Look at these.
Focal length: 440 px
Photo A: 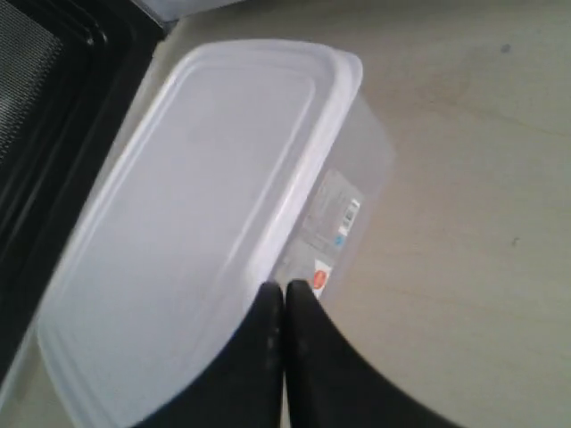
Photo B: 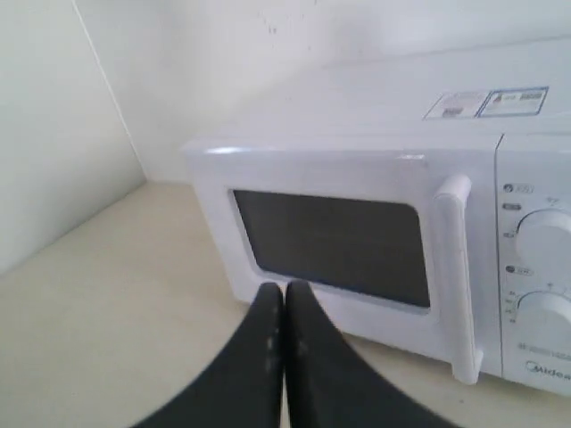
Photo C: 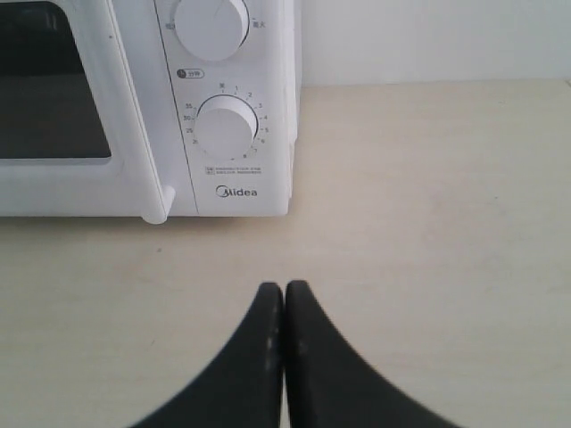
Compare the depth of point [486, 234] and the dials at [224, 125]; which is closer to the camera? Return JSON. {"value": "dials at [224, 125]"}
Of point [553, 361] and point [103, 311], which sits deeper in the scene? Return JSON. {"value": "point [103, 311]"}
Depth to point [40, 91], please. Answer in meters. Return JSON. {"value_m": 0.34}
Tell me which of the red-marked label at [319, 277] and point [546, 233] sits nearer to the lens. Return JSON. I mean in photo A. {"value": "point [546, 233]"}
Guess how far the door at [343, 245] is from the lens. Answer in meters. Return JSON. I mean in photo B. {"value_m": 0.47}
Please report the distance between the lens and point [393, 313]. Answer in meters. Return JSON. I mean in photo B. {"value_m": 0.47}
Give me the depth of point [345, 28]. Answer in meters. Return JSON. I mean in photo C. {"value_m": 0.61}
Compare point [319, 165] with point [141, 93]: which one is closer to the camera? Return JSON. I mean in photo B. {"value": "point [319, 165]"}
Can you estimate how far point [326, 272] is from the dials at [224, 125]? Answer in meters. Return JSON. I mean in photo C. {"value_m": 0.14}
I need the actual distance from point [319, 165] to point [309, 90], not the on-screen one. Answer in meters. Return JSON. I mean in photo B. {"value_m": 0.23}
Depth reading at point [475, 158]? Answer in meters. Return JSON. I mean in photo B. {"value_m": 0.33}
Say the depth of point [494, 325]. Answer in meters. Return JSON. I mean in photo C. {"value_m": 0.31}
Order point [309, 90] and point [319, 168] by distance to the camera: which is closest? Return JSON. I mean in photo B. {"value": "point [319, 168]"}
